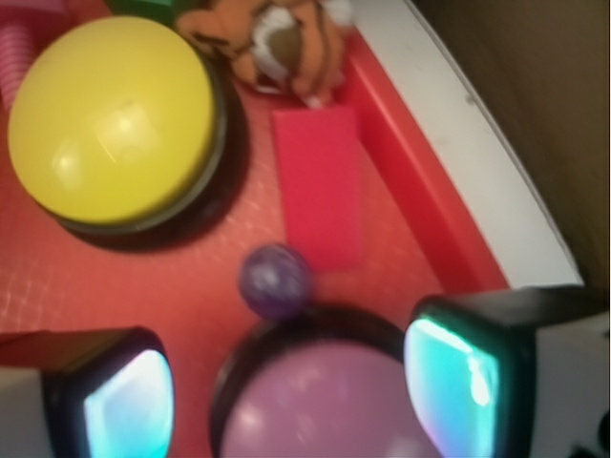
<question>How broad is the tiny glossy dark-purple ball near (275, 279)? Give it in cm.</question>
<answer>2.6 cm</answer>
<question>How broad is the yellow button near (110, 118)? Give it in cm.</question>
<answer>6.9 cm</answer>
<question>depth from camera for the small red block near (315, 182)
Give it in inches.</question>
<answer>4.5 in</answer>
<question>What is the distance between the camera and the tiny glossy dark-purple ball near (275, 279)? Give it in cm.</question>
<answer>10.2 cm</answer>
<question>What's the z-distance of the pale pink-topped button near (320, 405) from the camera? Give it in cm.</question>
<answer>9.3 cm</answer>
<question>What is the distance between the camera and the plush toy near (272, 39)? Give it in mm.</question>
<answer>102 mm</answer>
